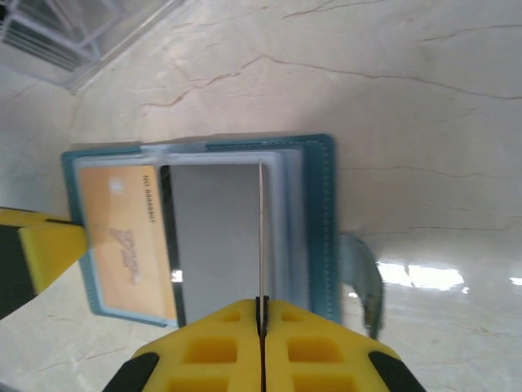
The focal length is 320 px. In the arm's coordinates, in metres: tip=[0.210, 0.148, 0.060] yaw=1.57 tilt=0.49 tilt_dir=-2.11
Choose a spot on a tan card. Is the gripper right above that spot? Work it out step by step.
Tan card: at (120, 195)
Spot straight below the gripper: (307, 260)
Error right in the image ~ -0.101 m
Error up in the image ~ 0.021 m
Image right, in the arm's axes = (cos(yaw), sin(yaw)) = (cos(1.57), sin(1.57)) = (0.001, 1.000)
Image up, in the arm's axes = (-sin(yaw), cos(yaw)) = (-1.000, 0.001)
Move = error right * image right + error up * image up = -0.101 * (0.001, 1.000) + 0.021 * (-1.000, 0.001) = (-0.021, -0.101) m
Target = tip + move = (0.210, 0.148) + (-0.021, -0.101) = (0.189, 0.047) m
Length of the move = sqrt((-0.021)**2 + (-0.101)**2) = 0.103 m
Lined up (within 0.02 m)? 0.103 >= 0.02, so no
